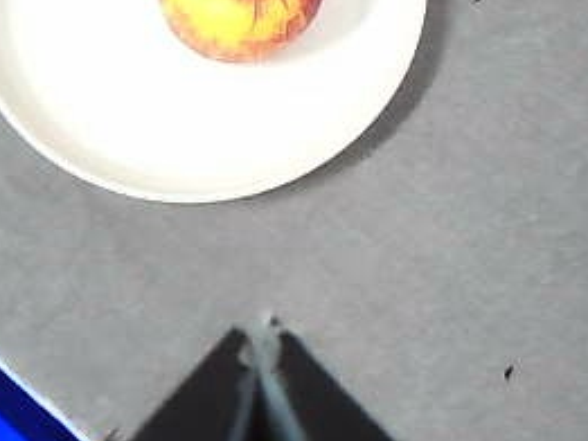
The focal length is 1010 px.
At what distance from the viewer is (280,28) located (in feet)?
1.31

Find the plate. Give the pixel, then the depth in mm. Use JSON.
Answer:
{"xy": [95, 82], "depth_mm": 442}

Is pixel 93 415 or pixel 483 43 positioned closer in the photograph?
pixel 93 415

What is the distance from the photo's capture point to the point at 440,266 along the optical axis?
42.8 cm

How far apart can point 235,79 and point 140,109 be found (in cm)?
4.3

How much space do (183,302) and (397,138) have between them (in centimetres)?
11.6

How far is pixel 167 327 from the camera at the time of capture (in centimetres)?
42.5

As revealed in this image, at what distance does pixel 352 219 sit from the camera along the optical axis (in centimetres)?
43.4

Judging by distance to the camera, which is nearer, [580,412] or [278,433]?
[278,433]

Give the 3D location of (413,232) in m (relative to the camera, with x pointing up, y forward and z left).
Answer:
(-0.005, 0.432, -0.051)

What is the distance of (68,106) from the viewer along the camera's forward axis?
438mm

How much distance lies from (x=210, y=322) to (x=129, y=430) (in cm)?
5.4

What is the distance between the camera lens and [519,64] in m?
0.45

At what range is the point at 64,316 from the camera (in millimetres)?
426

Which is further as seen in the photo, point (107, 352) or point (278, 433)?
point (107, 352)

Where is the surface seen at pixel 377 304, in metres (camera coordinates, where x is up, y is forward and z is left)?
(-0.035, 0.426, -0.035)

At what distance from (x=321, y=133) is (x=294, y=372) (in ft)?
1.04

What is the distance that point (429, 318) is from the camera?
16.69 inches
